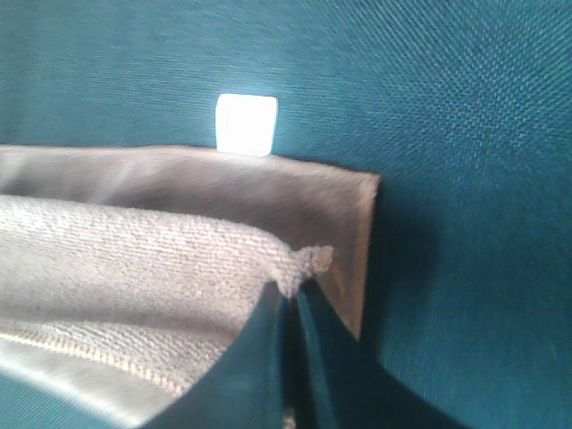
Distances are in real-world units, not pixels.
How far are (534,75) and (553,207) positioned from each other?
0.142 ft

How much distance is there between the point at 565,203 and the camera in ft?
0.47

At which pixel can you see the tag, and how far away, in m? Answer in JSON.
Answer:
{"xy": [246, 123], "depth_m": 0.191}

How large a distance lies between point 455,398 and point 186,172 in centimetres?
13.7

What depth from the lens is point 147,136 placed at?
21.8 cm

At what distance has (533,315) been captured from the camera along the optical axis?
0.483 ft

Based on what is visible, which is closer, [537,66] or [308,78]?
[537,66]

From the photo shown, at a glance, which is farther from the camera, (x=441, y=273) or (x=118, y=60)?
(x=118, y=60)

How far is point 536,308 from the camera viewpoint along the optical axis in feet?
0.48

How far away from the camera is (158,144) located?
0.706 ft

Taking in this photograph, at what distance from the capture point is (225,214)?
0.19 m

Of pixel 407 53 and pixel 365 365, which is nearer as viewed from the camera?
pixel 365 365

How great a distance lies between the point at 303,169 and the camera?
0.18 meters

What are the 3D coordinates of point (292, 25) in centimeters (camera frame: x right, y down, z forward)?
(0.3, -7.2, 18.6)

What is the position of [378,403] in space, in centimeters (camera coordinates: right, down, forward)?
(1.3, 3.0, 6.5)

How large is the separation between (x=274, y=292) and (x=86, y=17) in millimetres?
203

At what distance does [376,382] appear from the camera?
7.2 cm
